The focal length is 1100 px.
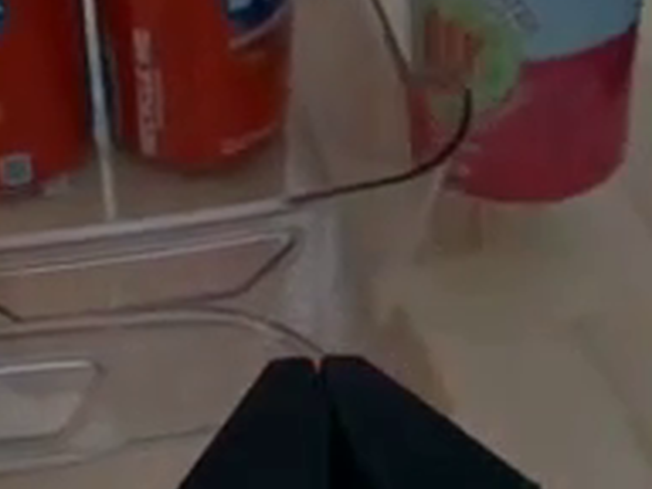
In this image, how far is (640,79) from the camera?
0.434m

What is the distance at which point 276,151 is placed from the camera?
39.6cm

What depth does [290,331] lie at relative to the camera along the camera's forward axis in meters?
0.344

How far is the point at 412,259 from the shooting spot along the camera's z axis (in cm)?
36.9

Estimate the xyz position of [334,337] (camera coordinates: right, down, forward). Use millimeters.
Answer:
(2, 29, 346)

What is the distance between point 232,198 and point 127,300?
5.6 cm

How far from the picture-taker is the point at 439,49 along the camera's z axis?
31.5 centimetres

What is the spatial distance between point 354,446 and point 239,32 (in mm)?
258

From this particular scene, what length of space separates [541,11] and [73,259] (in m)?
0.164

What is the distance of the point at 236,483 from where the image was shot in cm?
7.7

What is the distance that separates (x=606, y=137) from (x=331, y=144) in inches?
4.04

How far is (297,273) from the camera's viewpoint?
14.19 inches

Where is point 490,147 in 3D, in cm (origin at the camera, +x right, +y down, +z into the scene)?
(4.8, -2.9, 33.3)

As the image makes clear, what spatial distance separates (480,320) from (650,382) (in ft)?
0.173

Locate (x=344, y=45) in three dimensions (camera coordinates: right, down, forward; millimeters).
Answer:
(6, -78, 437)

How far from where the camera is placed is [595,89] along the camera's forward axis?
0.324m

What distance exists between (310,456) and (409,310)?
27.4 cm

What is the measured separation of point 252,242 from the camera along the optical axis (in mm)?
366
